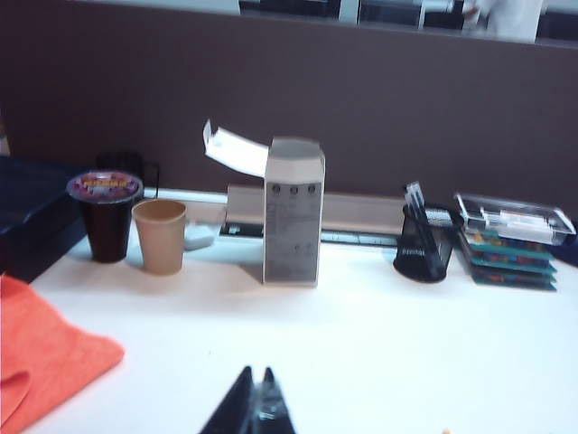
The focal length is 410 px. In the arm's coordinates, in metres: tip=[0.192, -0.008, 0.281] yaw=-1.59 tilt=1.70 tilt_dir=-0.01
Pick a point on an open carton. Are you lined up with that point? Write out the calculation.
Open carton: at (293, 211)
Going straight down, the gripper lands: below the image
Gap right in the image: about 0.008 m
Gap up in the image: about 0.430 m
Image right, in the arm's axes = (cos(yaw), sin(yaw)) = (cos(-1.59), sin(-1.59)) = (-0.019, -1.000)
Image up, in the arm's axes = (-sin(yaw), cos(yaw)) = (1.000, -0.019)
Move = gap right * image right + gap up * image up = 0.008 * (-0.019, -1.000) + 0.430 * (1.000, -0.019) = (0.430, -0.016) m
Goal = tip + move = (0.192, -0.008) + (0.430, -0.016) = (0.622, -0.024) m
Distance to move = sqrt(0.430^2 + (-0.016)^2) = 0.430 m
Lined up (within 0.02 m)? 0.430 >= 0.02, so no
